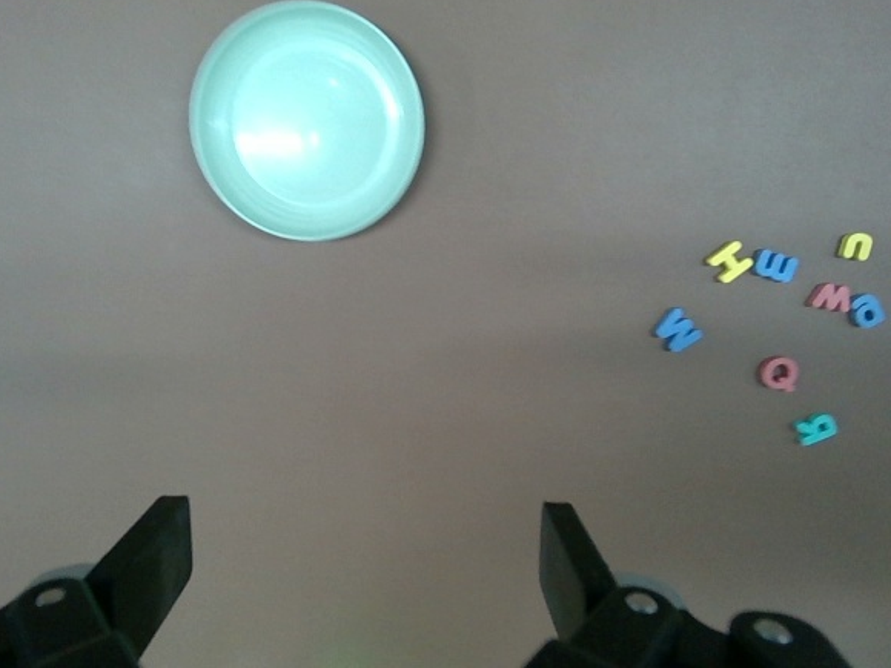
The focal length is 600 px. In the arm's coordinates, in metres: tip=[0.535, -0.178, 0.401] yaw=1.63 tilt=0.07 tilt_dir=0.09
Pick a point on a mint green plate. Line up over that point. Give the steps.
Mint green plate: at (304, 99)
Where the gripper would land: (392, 304)
Gap right in the image: about -0.073 m
Gap up in the image: about 0.188 m
Image right, in the arm's axes = (cos(yaw), sin(yaw)) = (cos(1.63), sin(1.63)) = (-0.059, 0.998)
Image up, in the arm's axes = (-sin(yaw), cos(yaw)) = (-0.998, -0.059)
Move = gap right * image right + gap up * image up = -0.073 * (-0.059, 0.998) + 0.188 * (-0.998, -0.059) = (-0.183, -0.084) m
Target = tip + move = (0.535, -0.178) + (-0.183, -0.084) = (0.352, -0.262) m
Length of the move = sqrt((-0.183)^2 + (-0.084)^2) = 0.201 m
Lined up to begin with (within 0.02 m)? 0.201 >= 0.02, so no
